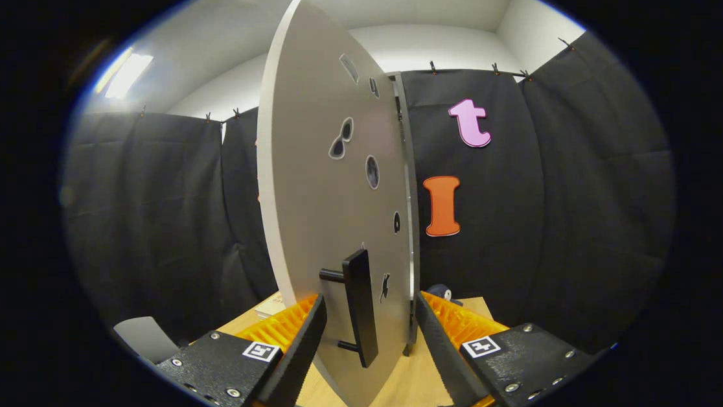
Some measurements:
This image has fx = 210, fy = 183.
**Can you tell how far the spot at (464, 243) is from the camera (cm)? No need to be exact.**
It's about 85cm away.

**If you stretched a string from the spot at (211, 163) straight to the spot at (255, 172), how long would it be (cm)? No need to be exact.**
My estimate is 36cm.

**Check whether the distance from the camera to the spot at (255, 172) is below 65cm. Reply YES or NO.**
NO

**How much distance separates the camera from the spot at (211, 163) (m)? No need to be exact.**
Close to 1.07m.

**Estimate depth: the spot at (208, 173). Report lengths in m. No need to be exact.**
Around 1.05m.

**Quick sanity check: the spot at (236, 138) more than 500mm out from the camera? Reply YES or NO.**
YES

